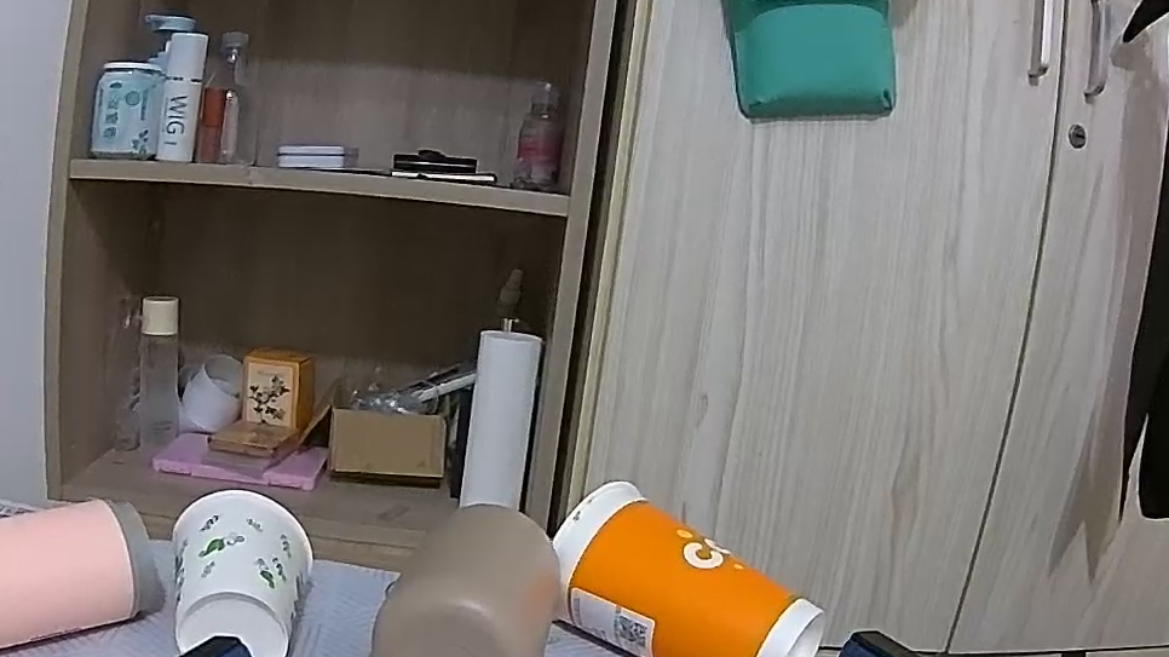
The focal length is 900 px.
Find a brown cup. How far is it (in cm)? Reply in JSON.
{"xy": [462, 624], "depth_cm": 37.3}
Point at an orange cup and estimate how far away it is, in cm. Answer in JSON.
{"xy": [650, 586], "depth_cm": 45.4}
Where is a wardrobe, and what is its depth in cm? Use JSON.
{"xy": [858, 340], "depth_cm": 73.3}
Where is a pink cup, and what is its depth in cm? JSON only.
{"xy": [58, 570], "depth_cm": 38.3}
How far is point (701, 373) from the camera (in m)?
0.74
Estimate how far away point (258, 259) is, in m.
1.02
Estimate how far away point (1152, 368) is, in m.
0.65
